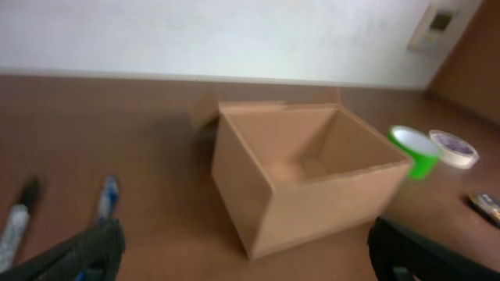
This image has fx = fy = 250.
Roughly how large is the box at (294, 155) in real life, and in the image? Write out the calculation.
Actual span: about 21.8 cm
Opposite edges: (214, 182), (373, 129)
Span in the image = sqrt((373 - 214)^2 + (182 - 129)^2) = 168 px
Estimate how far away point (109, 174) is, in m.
0.315
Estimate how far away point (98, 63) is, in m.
0.523
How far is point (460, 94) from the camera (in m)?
0.876
